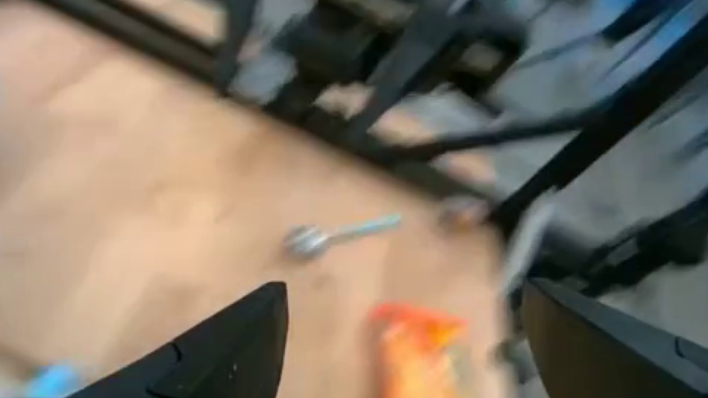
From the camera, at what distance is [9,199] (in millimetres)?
415

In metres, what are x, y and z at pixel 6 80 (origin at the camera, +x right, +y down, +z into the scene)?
(-0.356, -0.122, 0.489)

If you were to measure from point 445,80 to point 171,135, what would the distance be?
395 mm

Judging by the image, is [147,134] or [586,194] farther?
[586,194]

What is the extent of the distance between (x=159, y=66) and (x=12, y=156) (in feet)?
0.736

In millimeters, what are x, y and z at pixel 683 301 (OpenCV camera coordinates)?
(1926, 601, 2723)

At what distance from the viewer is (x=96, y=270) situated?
413mm

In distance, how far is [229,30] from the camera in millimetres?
198

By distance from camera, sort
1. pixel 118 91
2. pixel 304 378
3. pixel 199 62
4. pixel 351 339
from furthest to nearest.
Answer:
pixel 199 62 → pixel 118 91 → pixel 351 339 → pixel 304 378

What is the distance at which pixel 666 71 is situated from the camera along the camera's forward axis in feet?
1.756

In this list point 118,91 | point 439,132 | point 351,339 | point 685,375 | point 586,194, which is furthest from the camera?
point 586,194

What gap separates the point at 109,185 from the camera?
1.543 feet

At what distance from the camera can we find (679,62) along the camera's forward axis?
52.6cm

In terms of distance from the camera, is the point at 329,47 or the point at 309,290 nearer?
the point at 329,47

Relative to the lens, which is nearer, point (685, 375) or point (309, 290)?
point (685, 375)

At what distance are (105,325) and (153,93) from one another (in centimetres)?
30.0

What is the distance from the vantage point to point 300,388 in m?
0.434

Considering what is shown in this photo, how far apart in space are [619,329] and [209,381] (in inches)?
2.53

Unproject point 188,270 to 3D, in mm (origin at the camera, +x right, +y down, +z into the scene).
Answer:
(-158, 69, 454)

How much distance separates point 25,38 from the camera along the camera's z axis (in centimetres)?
53.4

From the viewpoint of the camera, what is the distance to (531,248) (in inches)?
26.60

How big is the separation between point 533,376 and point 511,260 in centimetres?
16.4

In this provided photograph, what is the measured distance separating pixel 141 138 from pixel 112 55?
0.138m
